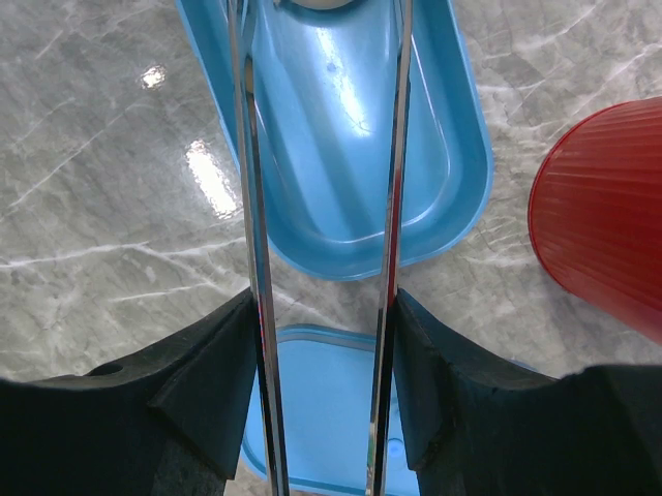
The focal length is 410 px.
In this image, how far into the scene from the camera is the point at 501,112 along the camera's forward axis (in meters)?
0.203

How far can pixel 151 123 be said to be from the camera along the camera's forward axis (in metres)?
0.209

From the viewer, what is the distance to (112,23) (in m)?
0.200

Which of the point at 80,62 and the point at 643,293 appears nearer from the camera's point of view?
the point at 643,293

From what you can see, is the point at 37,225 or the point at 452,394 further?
the point at 37,225

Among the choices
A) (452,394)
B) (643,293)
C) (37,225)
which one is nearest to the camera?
(452,394)

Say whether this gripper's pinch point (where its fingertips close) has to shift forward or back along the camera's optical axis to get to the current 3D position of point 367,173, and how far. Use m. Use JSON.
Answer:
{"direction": "forward", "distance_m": 0.056}

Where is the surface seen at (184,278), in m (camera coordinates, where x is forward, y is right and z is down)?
(0.226, -0.086, 0.018)

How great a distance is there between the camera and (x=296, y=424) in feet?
0.772

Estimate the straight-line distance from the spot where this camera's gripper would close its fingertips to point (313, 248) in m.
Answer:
0.059

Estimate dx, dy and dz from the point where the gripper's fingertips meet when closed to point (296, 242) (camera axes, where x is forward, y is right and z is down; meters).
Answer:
(0.052, -0.016, -0.020)

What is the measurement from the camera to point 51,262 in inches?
8.94

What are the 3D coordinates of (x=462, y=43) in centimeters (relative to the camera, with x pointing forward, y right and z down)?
(16.4, 5.1, -8.2)

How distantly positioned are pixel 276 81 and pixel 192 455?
16.9 centimetres

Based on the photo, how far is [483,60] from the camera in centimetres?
19.8

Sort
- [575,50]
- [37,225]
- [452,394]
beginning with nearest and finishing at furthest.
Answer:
[452,394], [575,50], [37,225]

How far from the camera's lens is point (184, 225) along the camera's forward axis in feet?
0.722

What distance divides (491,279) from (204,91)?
180 mm

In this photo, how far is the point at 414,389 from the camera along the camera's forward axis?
9.7cm

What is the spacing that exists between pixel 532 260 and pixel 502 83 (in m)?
0.093

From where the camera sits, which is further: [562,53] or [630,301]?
[562,53]

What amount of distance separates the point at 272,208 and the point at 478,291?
11.9cm

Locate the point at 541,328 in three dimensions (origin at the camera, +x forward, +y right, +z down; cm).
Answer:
(22.5, 11.3, 4.6)

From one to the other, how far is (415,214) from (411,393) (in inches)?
4.71

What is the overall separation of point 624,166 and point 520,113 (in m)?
0.069

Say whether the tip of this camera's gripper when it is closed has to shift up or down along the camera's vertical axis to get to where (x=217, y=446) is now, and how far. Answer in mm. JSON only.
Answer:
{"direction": "down", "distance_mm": 30}

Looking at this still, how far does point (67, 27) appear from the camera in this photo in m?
0.201
